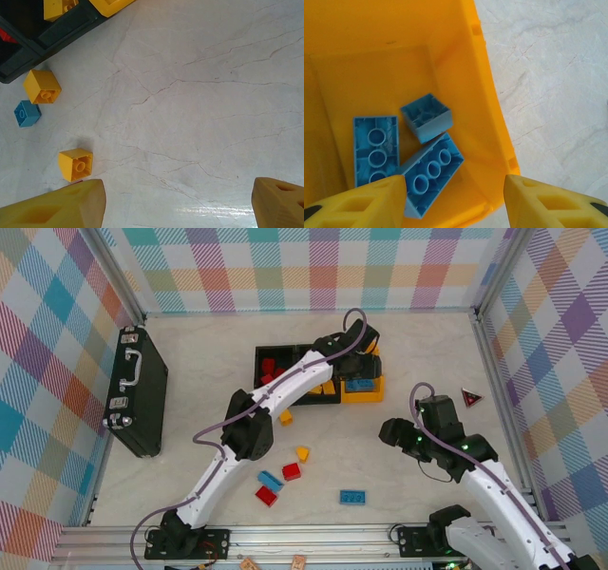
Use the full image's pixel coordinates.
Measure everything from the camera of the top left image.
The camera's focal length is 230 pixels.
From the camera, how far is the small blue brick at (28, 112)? The camera's distance to the small blue brick at (28, 112) comes out to 348 millimeters.
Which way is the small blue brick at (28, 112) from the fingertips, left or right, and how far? Lining my fingers up with the small blue brick at (28, 112) takes a sideways move of 229 millimeters to the left.
